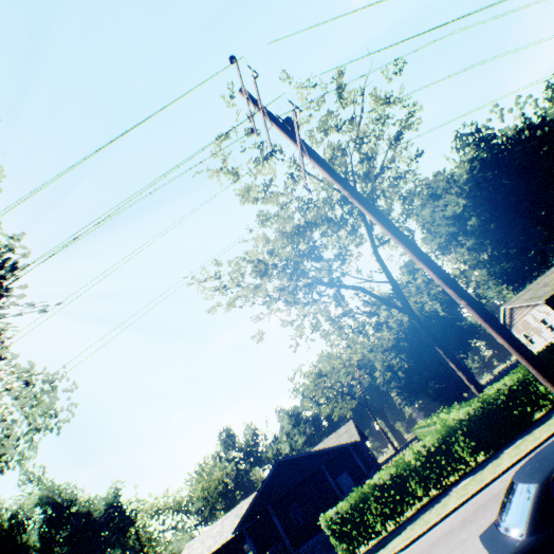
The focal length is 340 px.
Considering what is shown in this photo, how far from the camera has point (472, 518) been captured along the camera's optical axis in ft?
32.4

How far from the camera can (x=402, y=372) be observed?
58138mm

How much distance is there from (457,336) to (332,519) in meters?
48.0

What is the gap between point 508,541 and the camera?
15.0 feet

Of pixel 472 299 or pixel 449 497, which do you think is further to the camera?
pixel 449 497

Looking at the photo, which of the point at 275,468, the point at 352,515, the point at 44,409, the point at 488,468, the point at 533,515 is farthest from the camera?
the point at 275,468

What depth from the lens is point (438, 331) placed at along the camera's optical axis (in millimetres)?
55038

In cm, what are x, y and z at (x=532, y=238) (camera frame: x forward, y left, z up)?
(5512, -4297, 641)

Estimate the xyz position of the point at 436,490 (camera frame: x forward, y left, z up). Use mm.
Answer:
(15269, -7676, -10253)

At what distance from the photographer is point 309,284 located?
86.2 feet

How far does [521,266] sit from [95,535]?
348 ft

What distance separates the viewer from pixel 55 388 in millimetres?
18201

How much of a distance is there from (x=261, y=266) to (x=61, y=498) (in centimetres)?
7536

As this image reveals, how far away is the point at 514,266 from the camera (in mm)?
63413

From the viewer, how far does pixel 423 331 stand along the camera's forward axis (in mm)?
21067

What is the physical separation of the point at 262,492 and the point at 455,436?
16.0 m

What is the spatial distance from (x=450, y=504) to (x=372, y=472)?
1579 cm

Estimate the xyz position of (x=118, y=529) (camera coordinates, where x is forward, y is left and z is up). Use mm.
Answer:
(73728, 34986, -56191)

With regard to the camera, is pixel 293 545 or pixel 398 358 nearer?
pixel 293 545

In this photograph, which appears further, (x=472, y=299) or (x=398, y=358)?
(x=398, y=358)

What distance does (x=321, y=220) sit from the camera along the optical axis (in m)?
23.5

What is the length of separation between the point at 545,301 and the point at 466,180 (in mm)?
35034

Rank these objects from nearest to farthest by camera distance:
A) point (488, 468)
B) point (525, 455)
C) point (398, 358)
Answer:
point (525, 455), point (488, 468), point (398, 358)
